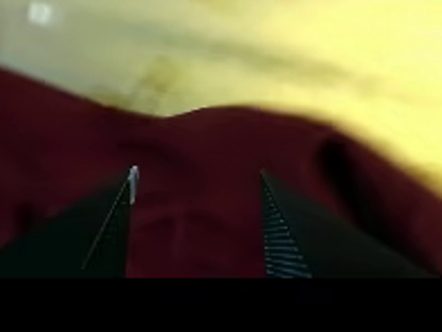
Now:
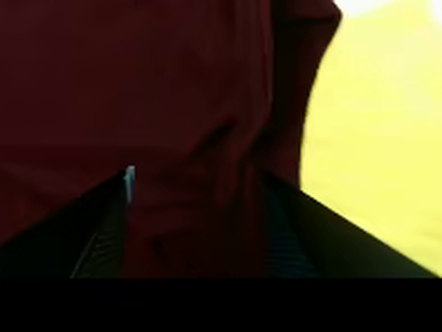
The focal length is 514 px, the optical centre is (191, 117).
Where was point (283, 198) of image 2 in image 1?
on the gripper
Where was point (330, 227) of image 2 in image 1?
on the gripper
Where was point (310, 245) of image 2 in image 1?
on the gripper
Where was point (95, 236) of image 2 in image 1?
on the gripper
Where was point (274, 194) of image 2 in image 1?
on the gripper
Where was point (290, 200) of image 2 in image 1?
on the gripper
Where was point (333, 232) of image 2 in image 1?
on the gripper
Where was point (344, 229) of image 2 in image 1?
on the gripper
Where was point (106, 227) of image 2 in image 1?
on the gripper
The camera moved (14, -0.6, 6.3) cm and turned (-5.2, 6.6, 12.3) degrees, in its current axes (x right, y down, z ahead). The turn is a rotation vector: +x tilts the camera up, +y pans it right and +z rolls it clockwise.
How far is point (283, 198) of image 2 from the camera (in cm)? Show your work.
Same point in image 1: it moves with the camera, so can't triangulate
Depth ≈ 16.9 cm
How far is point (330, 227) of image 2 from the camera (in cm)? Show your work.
Same point in image 1: it moves with the camera, so can't triangulate
Depth ≈ 14.5 cm
